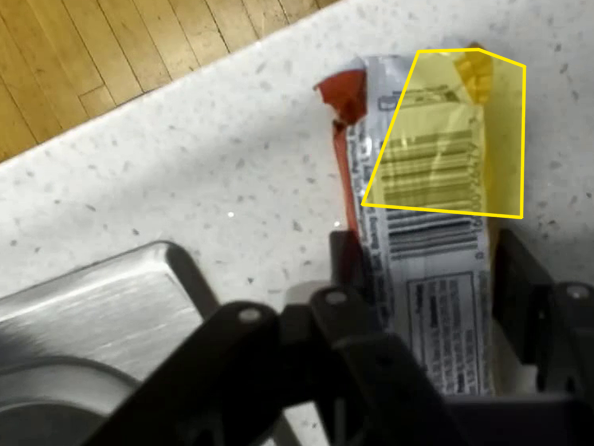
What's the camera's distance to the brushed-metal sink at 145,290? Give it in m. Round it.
approx. 0.19 meters
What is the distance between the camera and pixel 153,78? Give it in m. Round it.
approx. 1.05 meters
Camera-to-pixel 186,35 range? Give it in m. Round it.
approx. 1.02 meters
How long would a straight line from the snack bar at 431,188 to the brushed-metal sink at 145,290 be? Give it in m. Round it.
approx. 0.10 meters
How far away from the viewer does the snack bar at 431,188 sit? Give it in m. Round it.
approx. 0.15 meters
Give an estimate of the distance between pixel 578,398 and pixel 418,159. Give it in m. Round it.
approx. 0.07 meters
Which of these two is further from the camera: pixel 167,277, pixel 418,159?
pixel 167,277
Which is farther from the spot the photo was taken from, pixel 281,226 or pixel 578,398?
pixel 281,226
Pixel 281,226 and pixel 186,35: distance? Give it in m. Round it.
approx. 0.92 meters
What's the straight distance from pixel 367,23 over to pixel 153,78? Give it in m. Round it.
approx. 0.95 meters
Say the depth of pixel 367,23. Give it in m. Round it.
approx. 0.16 meters
